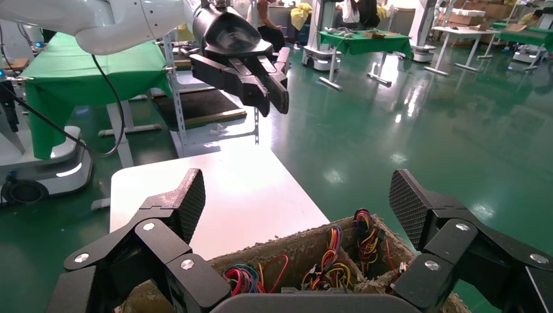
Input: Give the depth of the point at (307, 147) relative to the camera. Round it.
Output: Approximately 2.4 m.
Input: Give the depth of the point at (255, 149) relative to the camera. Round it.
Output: Approximately 1.1 m.
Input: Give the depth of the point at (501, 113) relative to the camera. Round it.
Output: Approximately 3.1 m.
